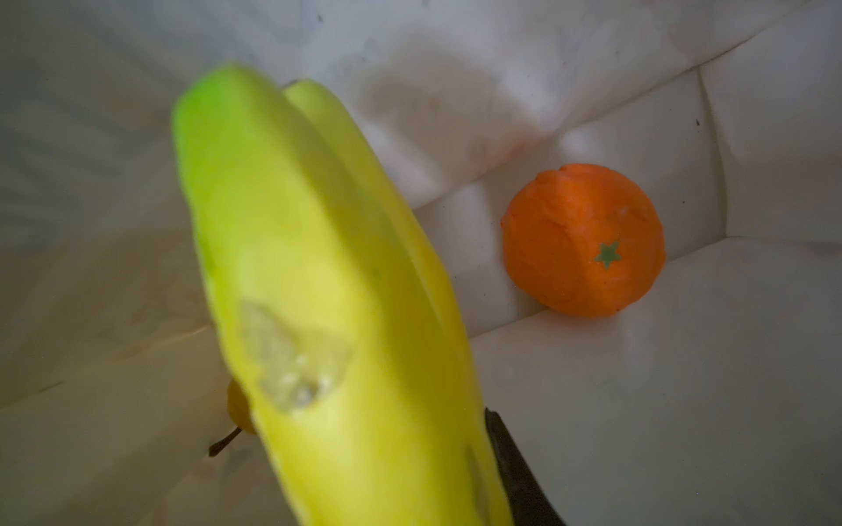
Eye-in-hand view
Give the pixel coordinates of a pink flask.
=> I can't answer that: there isn't a pink flask in the photo.
